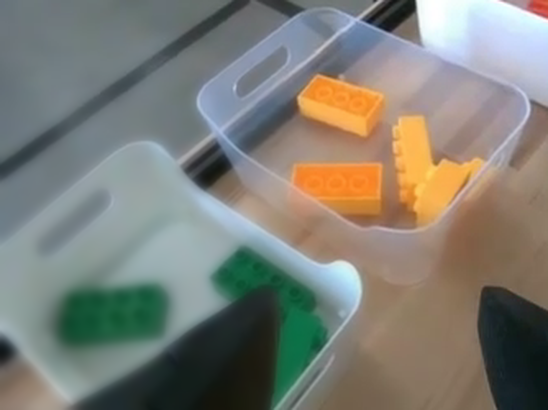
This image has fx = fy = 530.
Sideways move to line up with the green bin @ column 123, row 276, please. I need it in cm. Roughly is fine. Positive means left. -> 17
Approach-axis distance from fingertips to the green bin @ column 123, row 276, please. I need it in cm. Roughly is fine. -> 25
